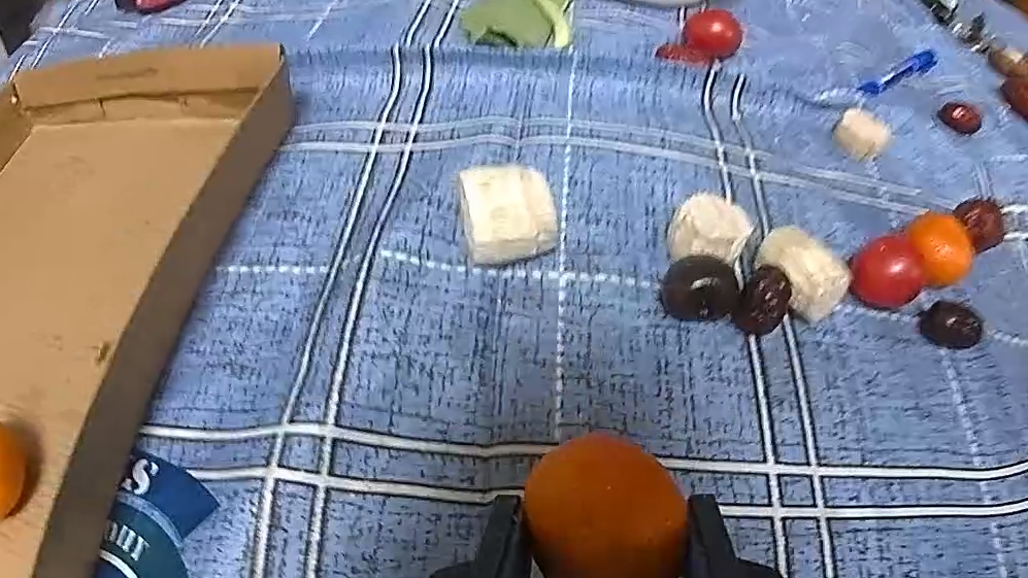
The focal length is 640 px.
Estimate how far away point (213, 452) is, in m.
0.170
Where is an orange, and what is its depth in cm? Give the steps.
Pixel: (605, 511)
Edges: (527, 522), (686, 522)
Apparent span = 686 - 527 = 159 px
True span ≈ 2.8 cm
Depth = focal length × true span / apparent span = 640 × 2.8 / 159 = 11.3 cm
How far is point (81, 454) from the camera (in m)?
0.132
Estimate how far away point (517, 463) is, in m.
0.184
